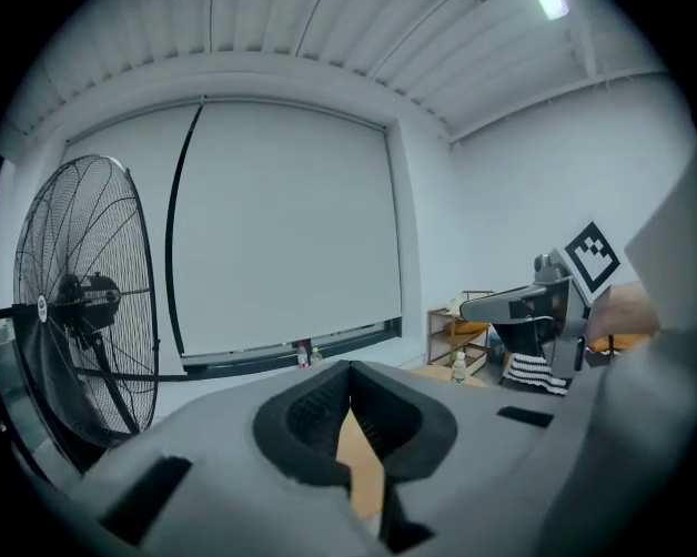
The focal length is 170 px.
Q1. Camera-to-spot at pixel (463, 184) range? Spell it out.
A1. Six feet

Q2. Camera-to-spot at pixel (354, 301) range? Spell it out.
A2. Four feet

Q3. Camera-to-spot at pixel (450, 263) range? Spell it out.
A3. Five feet

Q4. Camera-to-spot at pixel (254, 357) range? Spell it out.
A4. Four feet

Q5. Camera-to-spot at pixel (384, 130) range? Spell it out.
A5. Five feet

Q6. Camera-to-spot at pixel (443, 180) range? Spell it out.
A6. Five feet

